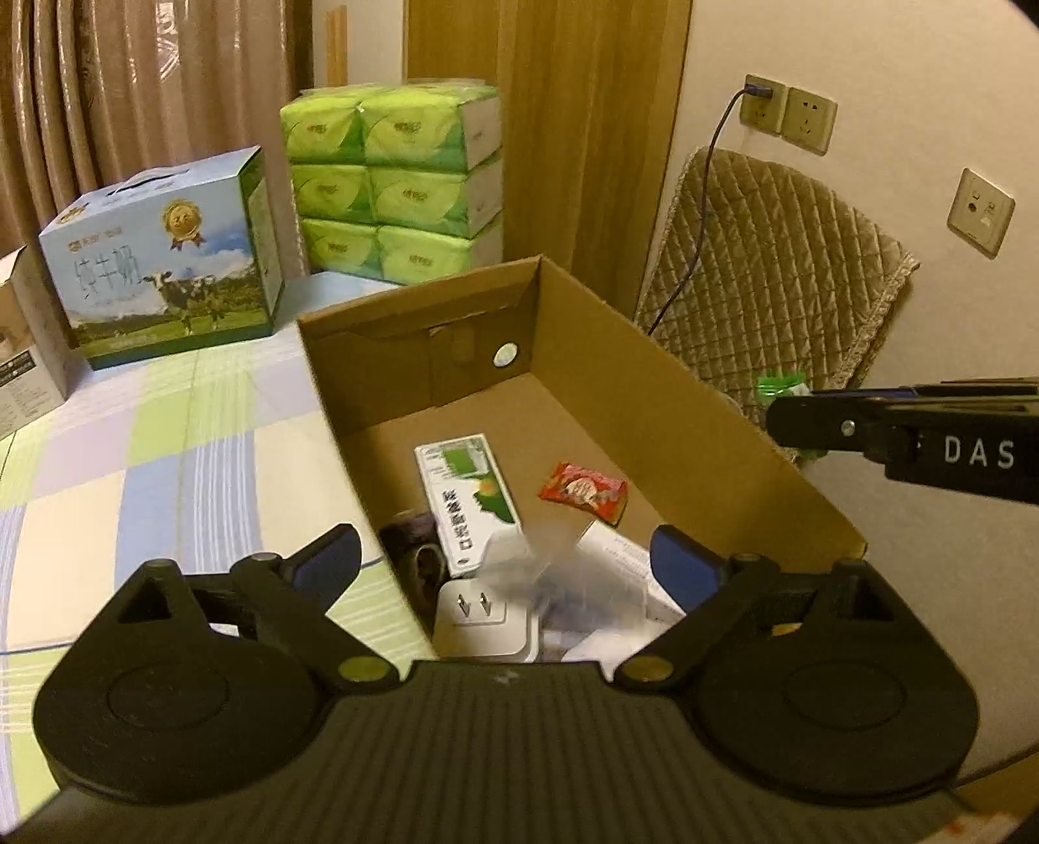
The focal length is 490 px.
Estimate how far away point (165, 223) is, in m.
0.386
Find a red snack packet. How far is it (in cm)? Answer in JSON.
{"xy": [584, 490], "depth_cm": 37.3}
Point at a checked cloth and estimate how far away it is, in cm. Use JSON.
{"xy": [163, 467], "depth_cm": 37.3}
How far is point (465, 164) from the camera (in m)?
0.457
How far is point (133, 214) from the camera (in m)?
0.364
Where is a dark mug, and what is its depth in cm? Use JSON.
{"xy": [416, 551], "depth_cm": 28.1}
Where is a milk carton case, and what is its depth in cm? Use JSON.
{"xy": [163, 285], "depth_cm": 42.9}
